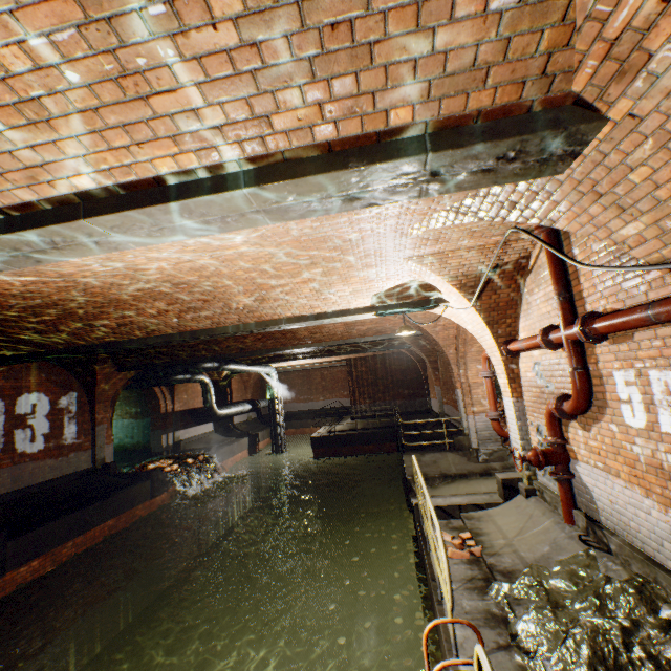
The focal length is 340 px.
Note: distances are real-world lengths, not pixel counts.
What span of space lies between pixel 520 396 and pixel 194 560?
622 inches

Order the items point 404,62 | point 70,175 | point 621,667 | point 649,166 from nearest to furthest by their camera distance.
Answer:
point 404,62 → point 649,166 → point 70,175 → point 621,667

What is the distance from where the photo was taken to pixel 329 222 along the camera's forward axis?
360cm

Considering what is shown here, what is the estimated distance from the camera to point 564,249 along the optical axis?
4.51 m

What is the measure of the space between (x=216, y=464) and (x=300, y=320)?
1377 centimetres

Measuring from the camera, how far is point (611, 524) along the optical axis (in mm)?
4238

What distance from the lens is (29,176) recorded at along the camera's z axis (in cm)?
226

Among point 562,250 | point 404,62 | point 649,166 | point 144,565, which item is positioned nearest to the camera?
point 404,62

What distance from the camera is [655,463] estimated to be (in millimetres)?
3395

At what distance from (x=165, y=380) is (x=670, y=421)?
16.8m

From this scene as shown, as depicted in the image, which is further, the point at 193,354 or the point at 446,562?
the point at 193,354

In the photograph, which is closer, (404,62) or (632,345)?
(404,62)

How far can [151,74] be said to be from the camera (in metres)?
1.74

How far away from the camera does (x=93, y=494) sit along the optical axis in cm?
1138

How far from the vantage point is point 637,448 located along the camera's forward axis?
362 cm

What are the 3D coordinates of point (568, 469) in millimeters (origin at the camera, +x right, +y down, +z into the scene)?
(3528, 2022, 5074)

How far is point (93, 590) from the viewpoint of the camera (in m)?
10.1

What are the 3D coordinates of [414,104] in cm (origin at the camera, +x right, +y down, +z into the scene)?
(47, -137, 198)

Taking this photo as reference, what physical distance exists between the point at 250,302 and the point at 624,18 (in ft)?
19.4

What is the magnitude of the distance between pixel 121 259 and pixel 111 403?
13.0m

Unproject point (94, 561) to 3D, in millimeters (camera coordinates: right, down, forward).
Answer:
(-7362, 6913, 10266)

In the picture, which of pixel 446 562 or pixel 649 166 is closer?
pixel 649 166

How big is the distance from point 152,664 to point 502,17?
51.7 ft
